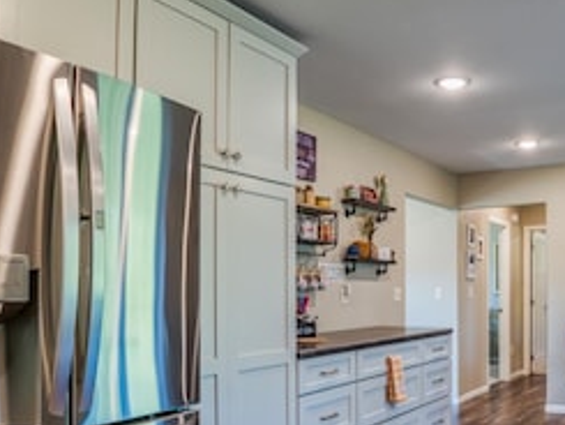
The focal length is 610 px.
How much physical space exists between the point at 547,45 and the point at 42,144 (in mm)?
2342

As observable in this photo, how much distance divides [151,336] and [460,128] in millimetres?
3325

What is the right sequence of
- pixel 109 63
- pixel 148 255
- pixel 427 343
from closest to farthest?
pixel 148 255
pixel 109 63
pixel 427 343

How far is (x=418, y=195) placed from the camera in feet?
18.1

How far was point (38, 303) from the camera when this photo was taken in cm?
165

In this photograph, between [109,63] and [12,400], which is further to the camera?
[109,63]

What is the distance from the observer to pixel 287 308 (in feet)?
9.30

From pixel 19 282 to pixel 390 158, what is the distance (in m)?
3.94

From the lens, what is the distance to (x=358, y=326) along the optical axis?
458 cm

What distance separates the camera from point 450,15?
8.89ft

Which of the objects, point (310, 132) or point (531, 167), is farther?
point (531, 167)

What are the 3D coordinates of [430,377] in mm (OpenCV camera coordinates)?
(1045, 1165, 4061)

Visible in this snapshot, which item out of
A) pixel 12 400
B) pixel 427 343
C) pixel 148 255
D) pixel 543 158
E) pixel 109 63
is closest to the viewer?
pixel 12 400

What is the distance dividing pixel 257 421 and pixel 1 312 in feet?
4.36

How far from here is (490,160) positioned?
220 inches

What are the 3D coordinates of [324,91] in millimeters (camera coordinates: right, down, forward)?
(296, -727, 3920)

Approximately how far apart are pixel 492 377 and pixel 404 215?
3104 millimetres

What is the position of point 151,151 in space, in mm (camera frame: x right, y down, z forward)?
(-361, -165, 1962)

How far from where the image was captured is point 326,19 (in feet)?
9.44

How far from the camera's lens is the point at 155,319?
6.24 feet

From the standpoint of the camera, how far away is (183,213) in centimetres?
204

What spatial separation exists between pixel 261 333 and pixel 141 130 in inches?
43.6

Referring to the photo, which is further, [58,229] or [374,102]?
[374,102]
